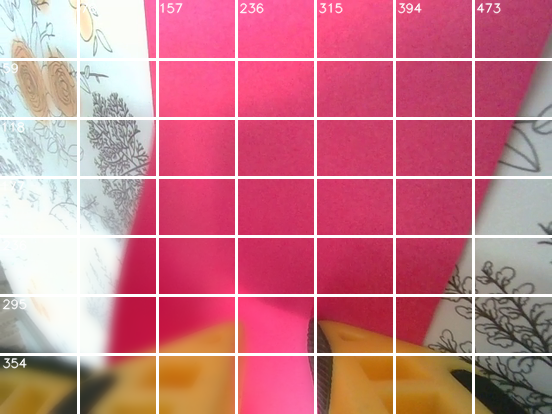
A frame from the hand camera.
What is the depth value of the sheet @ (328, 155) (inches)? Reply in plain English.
The sheet @ (328, 155) sits 2.8 inches from the camera.
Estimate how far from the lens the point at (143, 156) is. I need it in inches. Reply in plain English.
The camera sees the point at (143, 156) at a depth of 4.8 inches.
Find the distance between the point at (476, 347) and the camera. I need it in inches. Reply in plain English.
The point at (476, 347) is at a depth of 2.5 inches.
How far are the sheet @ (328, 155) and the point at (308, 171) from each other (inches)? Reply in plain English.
distance from the sheet @ (328, 155) to the point at (308, 171) is roughly 0.3 inches
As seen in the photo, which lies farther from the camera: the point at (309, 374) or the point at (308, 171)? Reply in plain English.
Comparing the point at (308, 171) and the point at (309, 374), the more distant object is the point at (309, 374).
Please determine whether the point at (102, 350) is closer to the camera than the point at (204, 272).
no
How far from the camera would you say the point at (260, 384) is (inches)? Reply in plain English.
The camera sees the point at (260, 384) at a depth of 4.7 inches.
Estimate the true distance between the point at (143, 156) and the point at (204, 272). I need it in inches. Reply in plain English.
The direct distance between the point at (143, 156) and the point at (204, 272) works out to 1.9 inches.
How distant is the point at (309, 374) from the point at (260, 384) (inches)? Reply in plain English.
The real-world distance between the point at (260, 384) and the point at (309, 374) is approximately 1.1 inches.
